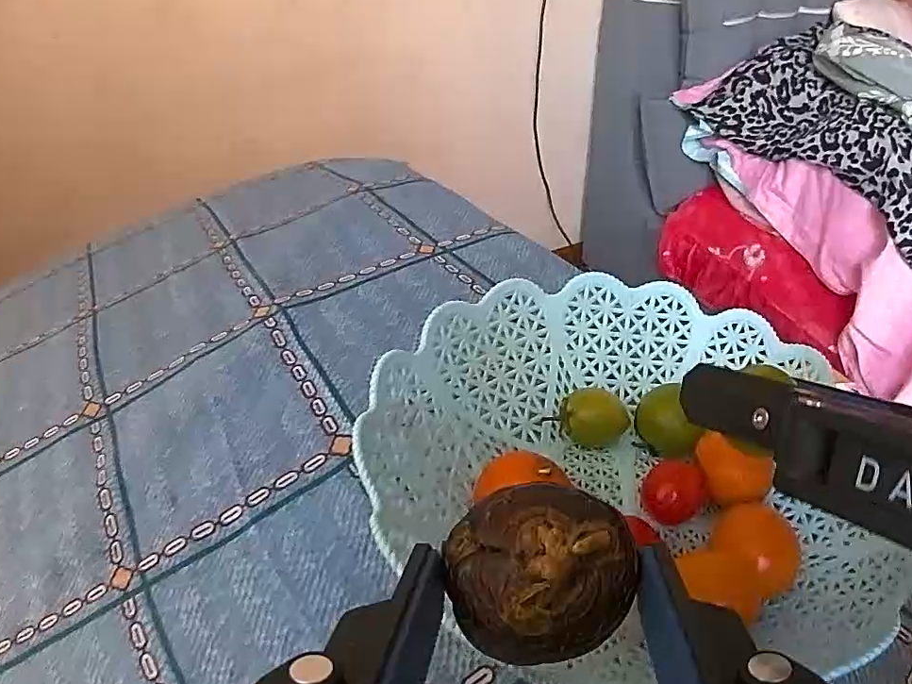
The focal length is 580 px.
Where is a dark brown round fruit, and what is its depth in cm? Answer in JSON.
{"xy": [542, 590], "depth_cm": 10.1}
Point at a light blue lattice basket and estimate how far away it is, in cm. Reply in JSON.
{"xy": [527, 361], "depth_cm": 27.4}
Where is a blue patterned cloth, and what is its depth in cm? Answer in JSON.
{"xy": [121, 448], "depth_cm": 25.2}
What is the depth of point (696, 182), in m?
1.402
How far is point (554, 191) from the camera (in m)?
1.605
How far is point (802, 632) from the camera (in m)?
0.179
